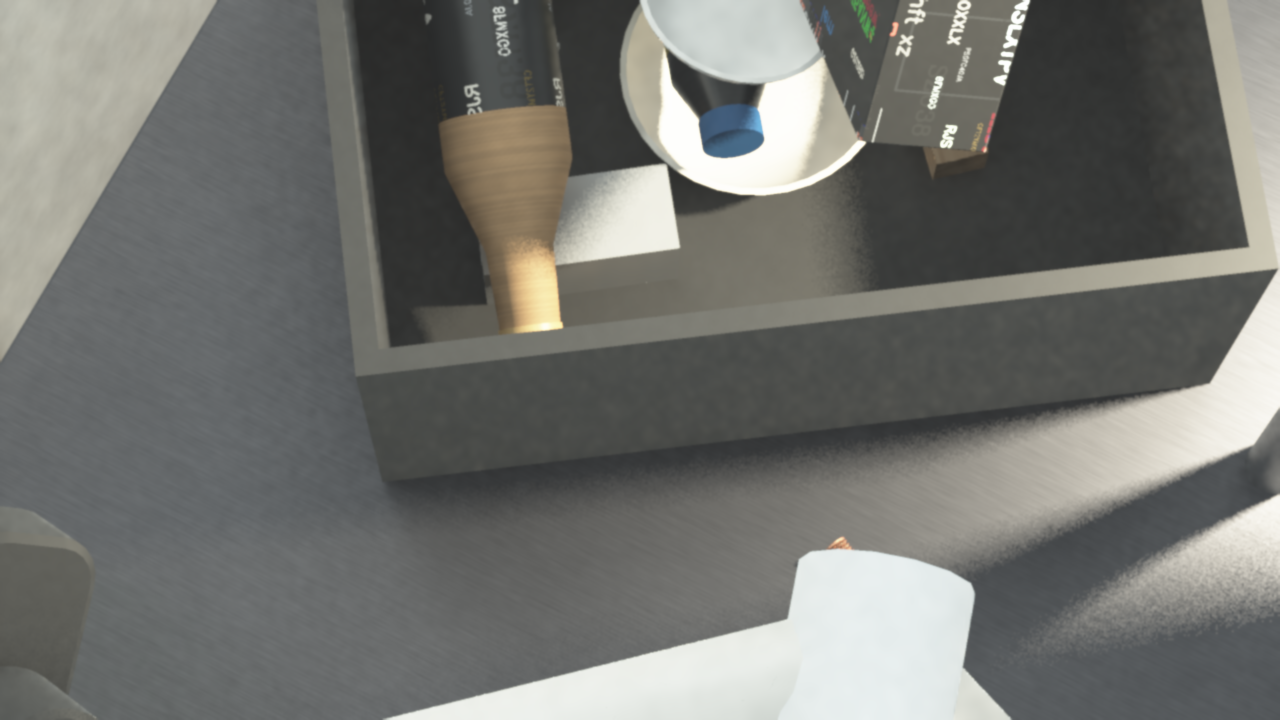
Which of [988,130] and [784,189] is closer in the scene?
[988,130]

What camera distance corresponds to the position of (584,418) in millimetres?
1491

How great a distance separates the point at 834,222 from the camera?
5.211 feet

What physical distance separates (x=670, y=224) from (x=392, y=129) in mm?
157

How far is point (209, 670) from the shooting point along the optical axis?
1.522 meters

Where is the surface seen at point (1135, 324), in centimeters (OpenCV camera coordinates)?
(22.2, -1.6, 145.9)

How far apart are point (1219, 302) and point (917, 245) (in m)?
0.189

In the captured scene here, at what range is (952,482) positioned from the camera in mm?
1553

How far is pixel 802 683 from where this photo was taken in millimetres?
1117

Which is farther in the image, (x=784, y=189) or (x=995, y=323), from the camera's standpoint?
(x=784, y=189)

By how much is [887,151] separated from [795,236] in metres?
0.064

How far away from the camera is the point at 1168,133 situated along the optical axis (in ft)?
5.066

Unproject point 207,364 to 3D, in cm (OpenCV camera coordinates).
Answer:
(-20.8, 0.2, 156.7)

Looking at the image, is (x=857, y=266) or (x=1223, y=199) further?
(x=857, y=266)

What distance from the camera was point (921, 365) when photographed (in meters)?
1.478

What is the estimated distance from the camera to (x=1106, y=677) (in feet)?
5.003

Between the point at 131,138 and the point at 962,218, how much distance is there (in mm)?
1022

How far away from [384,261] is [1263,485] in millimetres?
434

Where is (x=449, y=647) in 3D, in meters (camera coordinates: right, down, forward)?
(-0.089, 0.135, 1.526)

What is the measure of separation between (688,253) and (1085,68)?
220 mm

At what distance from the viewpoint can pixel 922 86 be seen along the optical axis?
1377 millimetres
